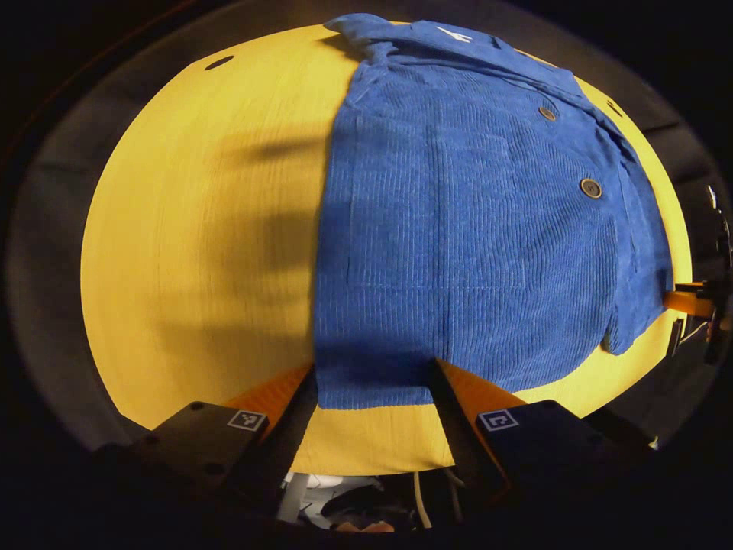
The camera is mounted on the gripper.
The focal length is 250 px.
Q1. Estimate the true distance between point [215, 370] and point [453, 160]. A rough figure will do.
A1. 25 centimetres

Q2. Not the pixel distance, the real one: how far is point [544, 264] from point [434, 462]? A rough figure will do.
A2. 21 centimetres

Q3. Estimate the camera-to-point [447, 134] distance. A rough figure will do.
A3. 14 centimetres

